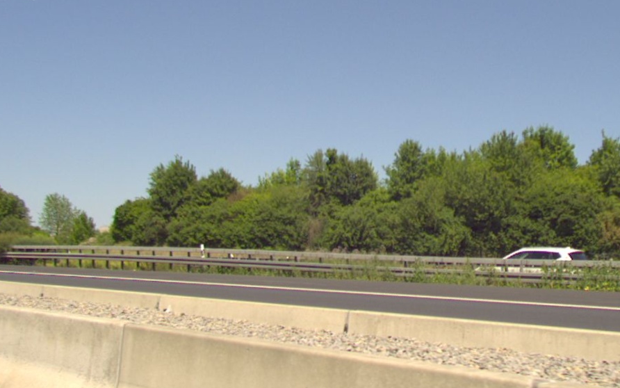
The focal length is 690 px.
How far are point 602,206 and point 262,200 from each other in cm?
3288

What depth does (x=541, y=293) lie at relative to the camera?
17.7 meters

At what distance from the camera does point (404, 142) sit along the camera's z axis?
201 ft

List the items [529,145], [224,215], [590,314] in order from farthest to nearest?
[224,215]
[529,145]
[590,314]

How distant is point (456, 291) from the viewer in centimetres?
1913

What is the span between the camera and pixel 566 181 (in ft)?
171

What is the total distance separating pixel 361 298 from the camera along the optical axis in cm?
1721

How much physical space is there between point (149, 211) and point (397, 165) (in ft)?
104

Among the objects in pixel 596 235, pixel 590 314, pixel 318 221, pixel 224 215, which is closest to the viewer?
pixel 590 314

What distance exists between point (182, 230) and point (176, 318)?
65.6 meters

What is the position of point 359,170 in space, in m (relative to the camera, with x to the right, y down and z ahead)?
(4.69, -2.07, 64.33)

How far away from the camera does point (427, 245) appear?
55441mm

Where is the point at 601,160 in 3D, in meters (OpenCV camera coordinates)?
(23.51, -2.63, 54.52)

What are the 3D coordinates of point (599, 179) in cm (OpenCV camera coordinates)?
(2210, -115, 5157)

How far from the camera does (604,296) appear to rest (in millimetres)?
16160

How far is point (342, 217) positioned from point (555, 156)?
21338mm

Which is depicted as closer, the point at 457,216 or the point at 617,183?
the point at 617,183

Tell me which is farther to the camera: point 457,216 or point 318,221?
point 318,221

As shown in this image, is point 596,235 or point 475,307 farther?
point 596,235

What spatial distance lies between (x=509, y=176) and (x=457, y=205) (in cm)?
509

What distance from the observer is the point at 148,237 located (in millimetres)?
75338

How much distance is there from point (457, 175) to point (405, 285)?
35591 millimetres

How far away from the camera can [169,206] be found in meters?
75.5
